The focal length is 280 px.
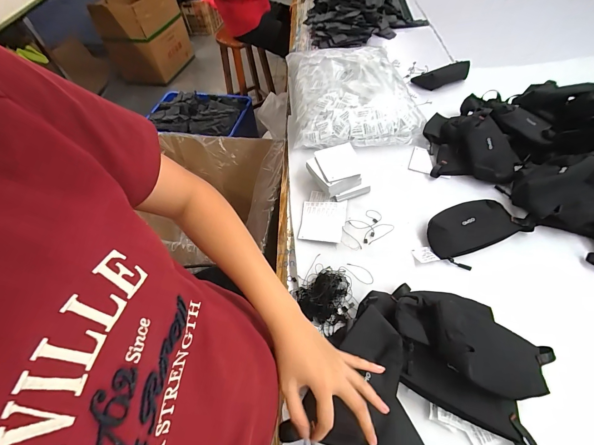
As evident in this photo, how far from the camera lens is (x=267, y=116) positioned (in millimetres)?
1610

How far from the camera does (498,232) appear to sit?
599mm

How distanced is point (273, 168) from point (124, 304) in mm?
980

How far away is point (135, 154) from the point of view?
9.83 inches

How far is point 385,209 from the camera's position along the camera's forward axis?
0.671 meters

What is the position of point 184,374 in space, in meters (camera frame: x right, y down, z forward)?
(-0.093, 0.126, 0.235)

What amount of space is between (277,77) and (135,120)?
262.1cm

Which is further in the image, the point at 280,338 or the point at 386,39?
the point at 386,39

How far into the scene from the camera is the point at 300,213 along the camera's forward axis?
0.680 meters

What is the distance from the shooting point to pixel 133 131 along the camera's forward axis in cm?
25.0

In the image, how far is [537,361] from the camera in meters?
0.447

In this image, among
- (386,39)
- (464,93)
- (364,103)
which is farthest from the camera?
(386,39)

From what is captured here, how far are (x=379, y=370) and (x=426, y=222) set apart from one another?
1.248ft

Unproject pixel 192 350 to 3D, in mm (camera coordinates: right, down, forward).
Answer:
(-89, 110, 242)

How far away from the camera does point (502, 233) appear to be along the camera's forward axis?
0.599m

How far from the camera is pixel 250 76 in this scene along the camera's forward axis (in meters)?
2.152

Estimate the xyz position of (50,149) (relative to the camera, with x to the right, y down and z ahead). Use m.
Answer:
(-0.146, -0.043, 0.168)

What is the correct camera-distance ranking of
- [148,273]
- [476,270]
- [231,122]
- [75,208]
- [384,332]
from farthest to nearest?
[231,122] > [476,270] > [384,332] > [148,273] > [75,208]

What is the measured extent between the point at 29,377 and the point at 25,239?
6.8cm

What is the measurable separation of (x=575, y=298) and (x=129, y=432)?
0.735 meters

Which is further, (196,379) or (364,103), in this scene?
(364,103)

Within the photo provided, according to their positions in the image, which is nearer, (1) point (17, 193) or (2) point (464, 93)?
(1) point (17, 193)

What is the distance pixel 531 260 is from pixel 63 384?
73.8 cm
